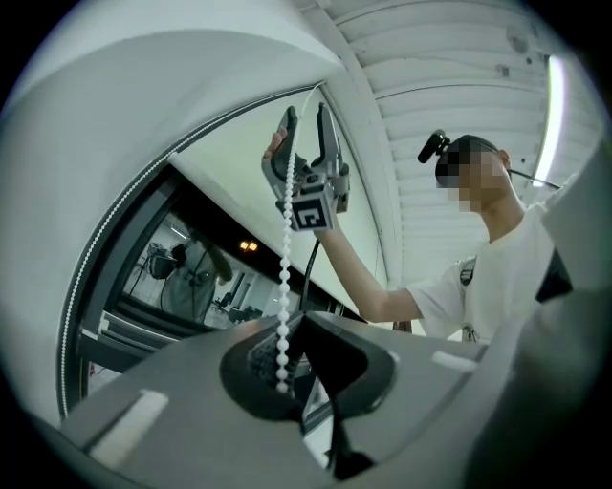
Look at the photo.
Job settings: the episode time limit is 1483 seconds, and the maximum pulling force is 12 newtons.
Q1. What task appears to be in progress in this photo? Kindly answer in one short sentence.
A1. A person appears to be operating a window blind by its beaded cord using hand-held grippers.

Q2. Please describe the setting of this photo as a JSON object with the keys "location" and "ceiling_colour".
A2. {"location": "indoors, beside a window", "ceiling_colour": "white"}

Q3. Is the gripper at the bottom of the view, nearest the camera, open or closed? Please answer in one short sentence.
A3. The gripper nearest the camera is open, with a visible gap between its jaws.

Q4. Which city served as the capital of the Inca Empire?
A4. Cusco

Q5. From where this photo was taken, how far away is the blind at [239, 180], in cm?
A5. 28 centimetres

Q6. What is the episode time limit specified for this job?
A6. 1483 seconds

